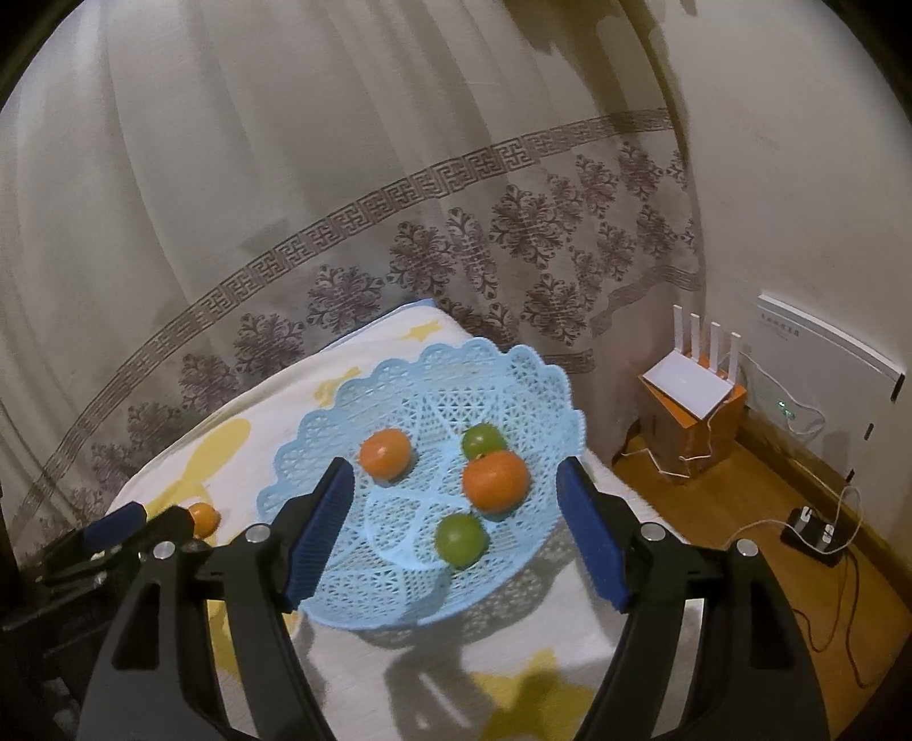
Give me the width of the orange fruit at (x=495, y=479), please. (Unit: cm) Tell me briefly.
Answer: The orange fruit at (x=495, y=479) is roughly 3.8 cm across.
Estimate depth: the white router at (x=698, y=387). (Unit: cm) Answer in a sentence.
Answer: Relative to the camera, the white router at (x=698, y=387) sits at a depth of 71.2 cm.
Find the depth of the orange fruit at (x=495, y=479). (Unit: cm) Answer in a sentence.
Answer: Measured from the camera, the orange fruit at (x=495, y=479) is 18.5 cm away.
Determine the distance from the orange fruit at (x=495, y=479) to the blue lattice basket at (x=385, y=577). (Unit: cm) Answer in a sentence.
Answer: distance from the orange fruit at (x=495, y=479) to the blue lattice basket at (x=385, y=577) is roughly 9.0 cm
